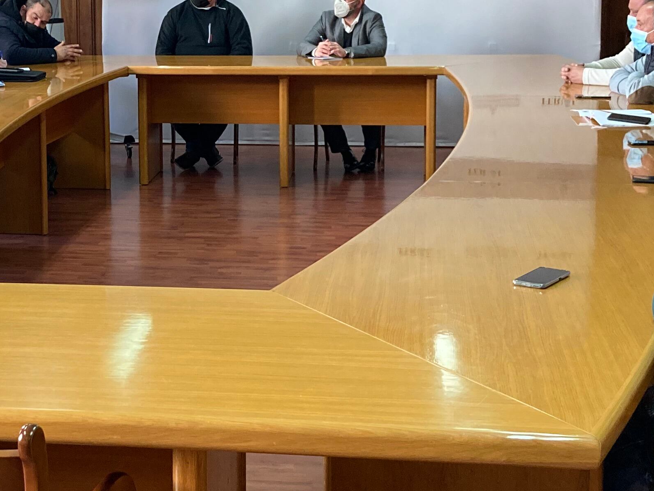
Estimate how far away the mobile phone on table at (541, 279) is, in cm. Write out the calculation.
Opposite edges: (516, 286), (566, 269)
Real size: about 11.3 cm
Size in the image = sqrt((566 - 516)^2 + (286 - 269)^2) = 53 px
Focal length: about 1270 px
Distance from the camera = focal length * real size / size in the image = 1270 * 11.3 / 53 = 270.8 cm
